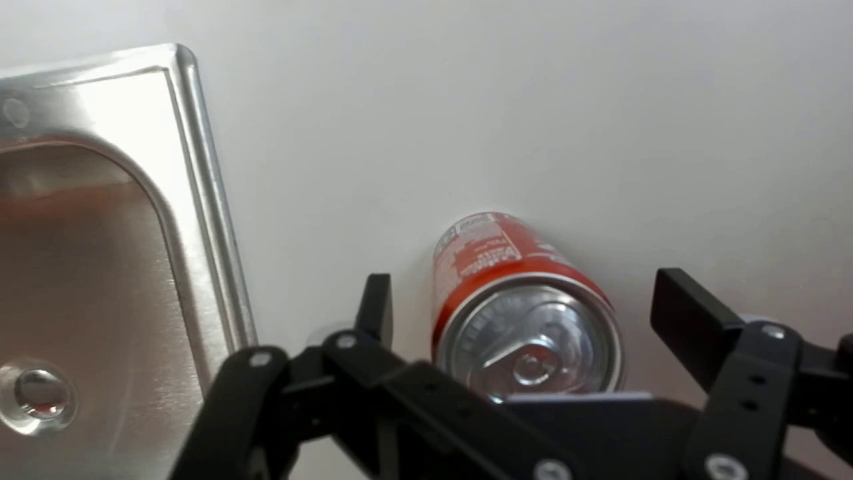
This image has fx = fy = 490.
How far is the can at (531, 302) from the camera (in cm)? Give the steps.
Physical size ≈ 5.0 cm
Endpoints: (433, 313), (604, 295)
Size in pixels = sqrt((604 - 433)^2 + (313 - 295)^2) = 172 px
Distance = focal length * physical size / size in pixels = 490 * 5.0 / 172 = 14.2 cm
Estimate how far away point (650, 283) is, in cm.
24.3
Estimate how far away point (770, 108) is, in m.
0.22
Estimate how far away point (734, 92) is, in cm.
22.3
